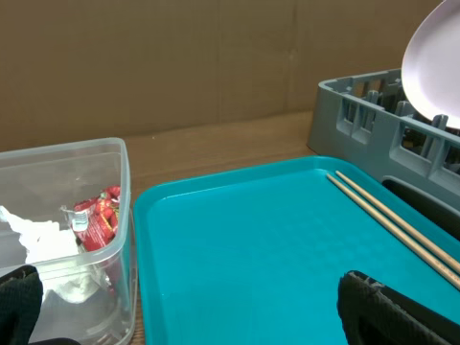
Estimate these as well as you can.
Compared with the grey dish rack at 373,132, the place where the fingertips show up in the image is lower.
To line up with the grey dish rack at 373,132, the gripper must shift right.
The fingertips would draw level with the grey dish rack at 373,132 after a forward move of 11.7 inches.
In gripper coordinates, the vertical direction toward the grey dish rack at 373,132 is down.
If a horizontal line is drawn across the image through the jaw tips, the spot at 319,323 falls below it.
